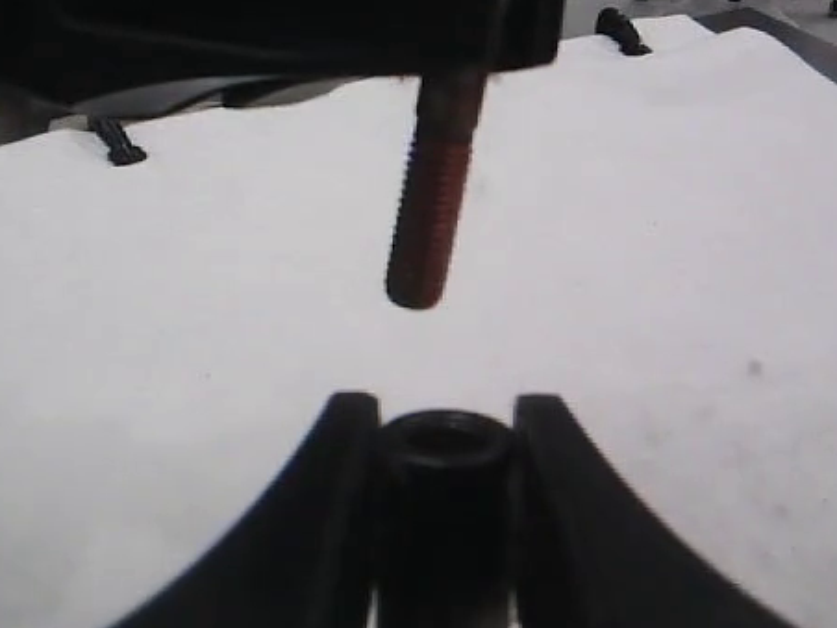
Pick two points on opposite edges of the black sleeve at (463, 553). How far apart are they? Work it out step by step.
Actual size ≈ 1.6 cm
Edges: (379, 550), (513, 555)
Size in the image = sqrt((513 - 379)^2 + (555 - 550)^2) = 134 px
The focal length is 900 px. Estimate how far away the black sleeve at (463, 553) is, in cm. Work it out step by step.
Depth = focal length * actual size / size in the image = 900 * 1.6 / 134 = 10.7 cm
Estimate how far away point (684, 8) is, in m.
2.571
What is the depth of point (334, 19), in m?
0.130
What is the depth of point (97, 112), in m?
0.149
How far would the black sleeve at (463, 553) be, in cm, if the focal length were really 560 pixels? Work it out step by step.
Depth = focal length * actual size / size in the image = 560 * 1.6 / 134 = 6.7 cm
